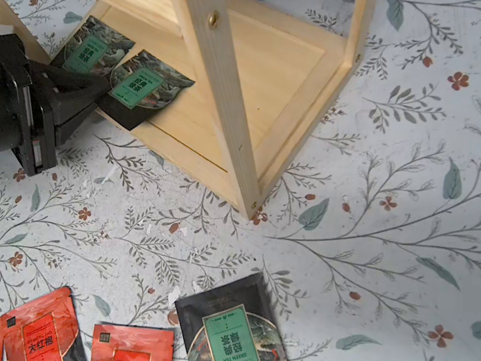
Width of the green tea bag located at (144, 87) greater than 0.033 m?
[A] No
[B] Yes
B

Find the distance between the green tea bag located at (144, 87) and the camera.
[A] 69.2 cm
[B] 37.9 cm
B

